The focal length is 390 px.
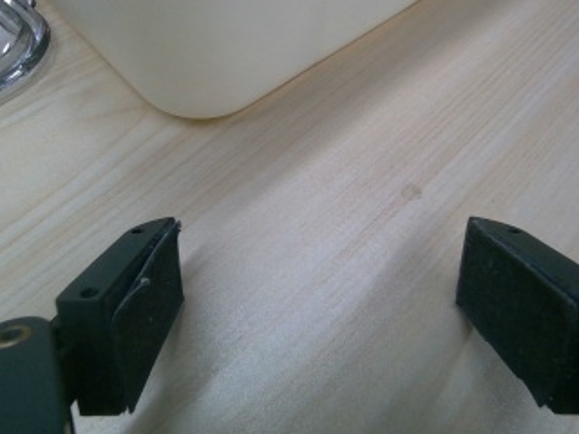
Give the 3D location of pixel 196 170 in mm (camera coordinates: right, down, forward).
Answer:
(-30, -15, 124)

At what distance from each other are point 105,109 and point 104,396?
10.7 cm

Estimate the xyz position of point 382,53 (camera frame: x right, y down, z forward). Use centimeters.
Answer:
(3.6, -6.4, 15.3)

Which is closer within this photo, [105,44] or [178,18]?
[178,18]

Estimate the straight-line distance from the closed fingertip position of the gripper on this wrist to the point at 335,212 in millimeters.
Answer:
10

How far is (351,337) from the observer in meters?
0.099

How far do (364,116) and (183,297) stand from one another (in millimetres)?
85

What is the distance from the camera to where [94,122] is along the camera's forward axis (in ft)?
0.439

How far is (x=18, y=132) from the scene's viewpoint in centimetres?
13.1

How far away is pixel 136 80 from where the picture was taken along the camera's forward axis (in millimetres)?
129

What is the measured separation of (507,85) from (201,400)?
0.478 feet

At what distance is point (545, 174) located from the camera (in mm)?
124

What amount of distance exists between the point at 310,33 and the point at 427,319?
0.094 meters

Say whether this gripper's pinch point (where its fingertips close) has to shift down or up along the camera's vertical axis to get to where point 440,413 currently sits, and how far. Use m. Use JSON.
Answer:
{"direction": "down", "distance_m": 0.039}

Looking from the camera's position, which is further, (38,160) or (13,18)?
(13,18)

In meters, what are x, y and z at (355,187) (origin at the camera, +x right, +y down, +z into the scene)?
(0.020, -0.009, 0.121)

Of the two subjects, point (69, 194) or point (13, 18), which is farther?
point (13, 18)

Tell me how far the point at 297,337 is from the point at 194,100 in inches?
3.14

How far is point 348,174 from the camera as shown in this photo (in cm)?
12.4

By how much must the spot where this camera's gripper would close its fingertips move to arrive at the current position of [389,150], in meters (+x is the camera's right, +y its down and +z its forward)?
(0.025, -0.028, 0.016)

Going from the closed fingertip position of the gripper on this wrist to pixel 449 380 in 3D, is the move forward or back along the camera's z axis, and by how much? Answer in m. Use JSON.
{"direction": "back", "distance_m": 0.019}

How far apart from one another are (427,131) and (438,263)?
4.8 cm

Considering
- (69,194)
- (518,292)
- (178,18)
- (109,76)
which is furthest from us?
(109,76)

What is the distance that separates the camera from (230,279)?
4.18 inches

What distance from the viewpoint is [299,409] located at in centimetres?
9.0

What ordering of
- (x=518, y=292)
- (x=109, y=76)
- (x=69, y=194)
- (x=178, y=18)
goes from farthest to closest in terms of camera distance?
(x=109, y=76)
(x=69, y=194)
(x=178, y=18)
(x=518, y=292)

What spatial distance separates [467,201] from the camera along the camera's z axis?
4.68 inches
